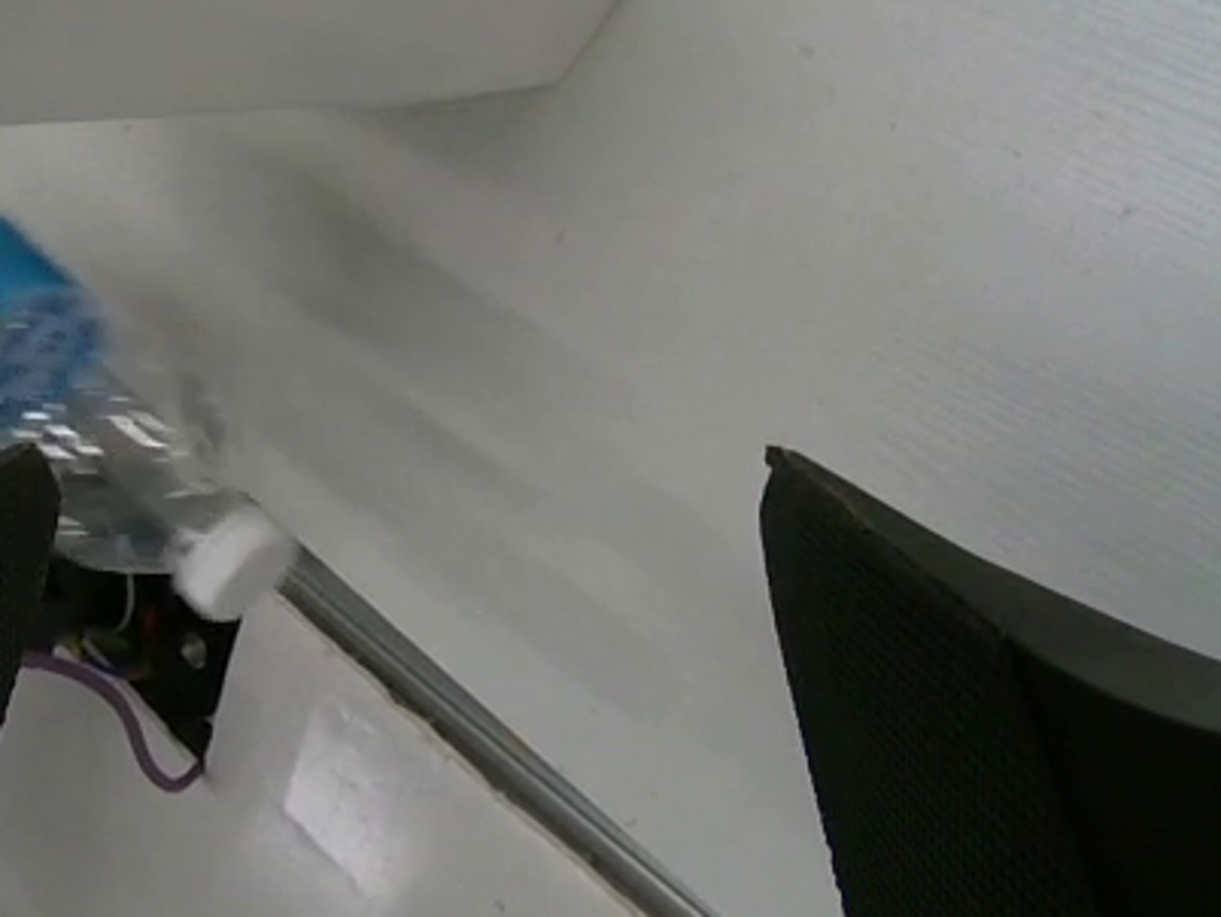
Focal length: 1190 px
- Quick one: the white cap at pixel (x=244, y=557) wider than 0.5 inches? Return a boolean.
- True
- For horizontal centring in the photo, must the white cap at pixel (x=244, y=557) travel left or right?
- Right.
